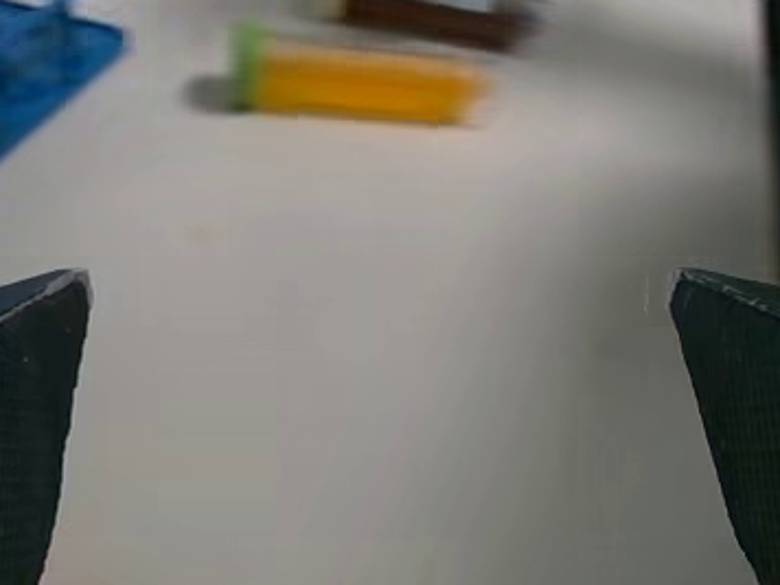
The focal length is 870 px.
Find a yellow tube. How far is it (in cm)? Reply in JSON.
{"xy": [285, 77], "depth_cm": 36.3}
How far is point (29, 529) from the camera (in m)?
0.08
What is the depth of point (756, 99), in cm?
43.6
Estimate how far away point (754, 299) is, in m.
0.09
